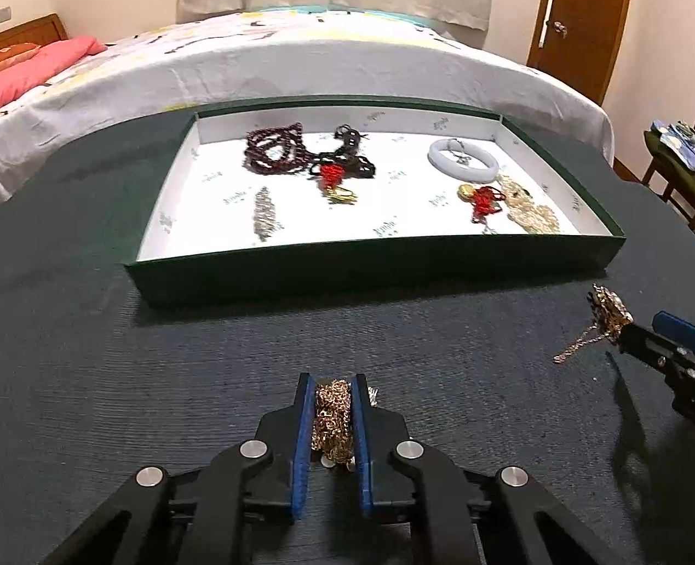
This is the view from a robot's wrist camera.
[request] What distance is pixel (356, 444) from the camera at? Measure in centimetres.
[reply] 8.8 centimetres.
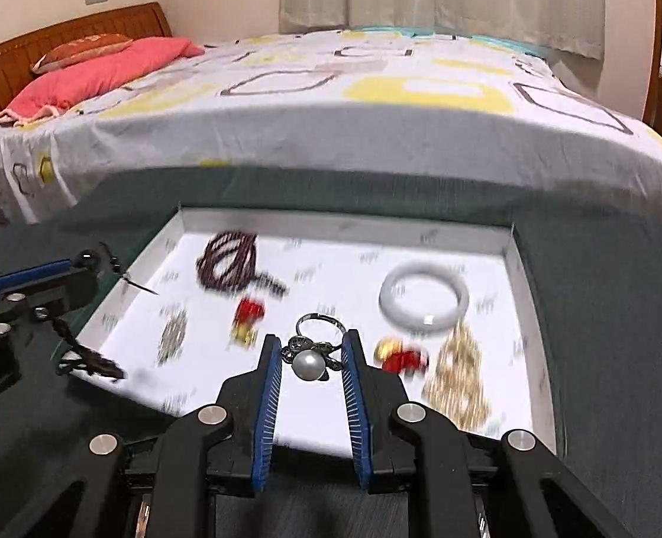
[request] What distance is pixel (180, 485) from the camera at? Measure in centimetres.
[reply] 5.2 centimetres.
